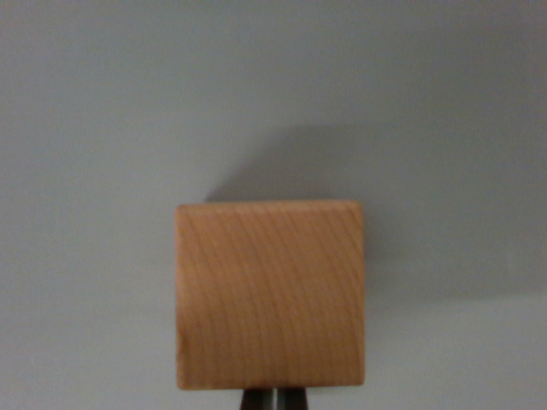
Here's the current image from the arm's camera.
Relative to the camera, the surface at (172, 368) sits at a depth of 16.6 cm.
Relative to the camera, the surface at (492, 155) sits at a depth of 16.5 cm.
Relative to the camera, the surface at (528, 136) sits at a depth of 16.5 cm.
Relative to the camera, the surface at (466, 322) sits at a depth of 16.7 cm.
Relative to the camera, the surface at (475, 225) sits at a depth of 16.5 cm.
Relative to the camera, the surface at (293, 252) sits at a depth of 12.1 cm.
